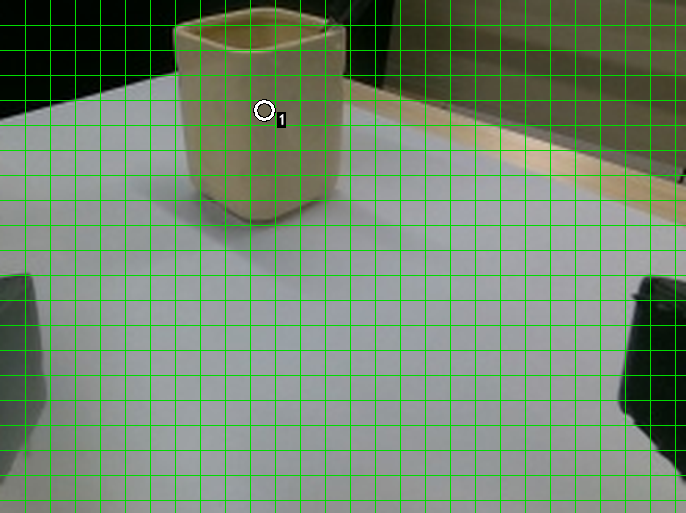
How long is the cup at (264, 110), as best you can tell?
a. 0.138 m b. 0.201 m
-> a.
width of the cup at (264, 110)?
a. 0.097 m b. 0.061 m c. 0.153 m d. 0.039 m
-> a.
